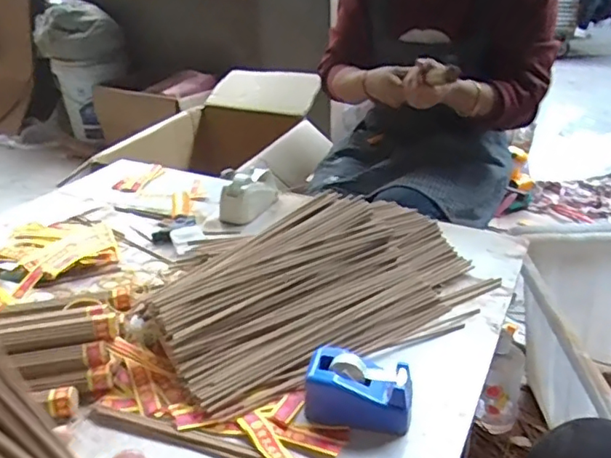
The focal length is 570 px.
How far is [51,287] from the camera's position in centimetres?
74.7

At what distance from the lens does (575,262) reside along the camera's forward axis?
1.091m

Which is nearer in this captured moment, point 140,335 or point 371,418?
point 371,418

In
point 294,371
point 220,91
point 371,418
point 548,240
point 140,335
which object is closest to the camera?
point 371,418

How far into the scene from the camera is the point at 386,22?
1.154 meters

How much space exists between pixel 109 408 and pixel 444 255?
1.494ft

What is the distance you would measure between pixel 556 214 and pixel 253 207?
46.55 inches

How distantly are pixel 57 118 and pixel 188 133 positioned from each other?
4.033 feet

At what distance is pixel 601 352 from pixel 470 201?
0.436 m

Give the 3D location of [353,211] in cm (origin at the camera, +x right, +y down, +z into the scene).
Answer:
(6.3, -2.3, 75.4)

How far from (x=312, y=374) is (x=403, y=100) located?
24.01 inches

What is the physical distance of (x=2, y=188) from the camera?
211.3cm

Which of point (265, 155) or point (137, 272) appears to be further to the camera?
point (265, 155)

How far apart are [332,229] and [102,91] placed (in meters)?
1.750

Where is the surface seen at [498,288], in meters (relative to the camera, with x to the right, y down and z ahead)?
(0.247, 0.077, 0.729)

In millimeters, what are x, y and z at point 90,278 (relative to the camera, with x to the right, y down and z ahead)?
(-290, 66, 769)

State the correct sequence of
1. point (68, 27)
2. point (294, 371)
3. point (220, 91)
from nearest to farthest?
1. point (294, 371)
2. point (220, 91)
3. point (68, 27)

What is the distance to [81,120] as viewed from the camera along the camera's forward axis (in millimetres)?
2386

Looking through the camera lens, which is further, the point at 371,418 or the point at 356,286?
the point at 356,286

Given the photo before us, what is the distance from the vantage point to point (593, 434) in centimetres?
50.2

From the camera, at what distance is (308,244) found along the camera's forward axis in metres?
0.692

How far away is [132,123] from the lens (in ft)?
7.133

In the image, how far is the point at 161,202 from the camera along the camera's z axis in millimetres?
971
